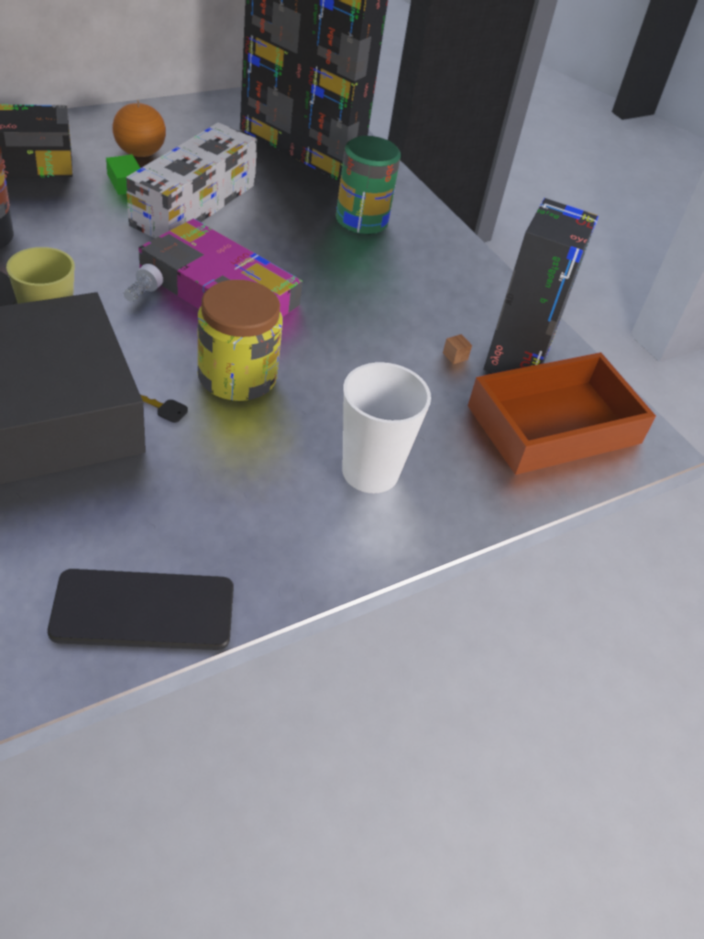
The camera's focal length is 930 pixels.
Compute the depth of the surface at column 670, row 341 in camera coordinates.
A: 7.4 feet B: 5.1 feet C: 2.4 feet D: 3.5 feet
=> A
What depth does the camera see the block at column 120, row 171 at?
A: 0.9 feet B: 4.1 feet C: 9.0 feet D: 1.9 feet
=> B
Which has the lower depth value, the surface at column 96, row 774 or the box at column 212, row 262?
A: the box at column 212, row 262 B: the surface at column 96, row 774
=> A
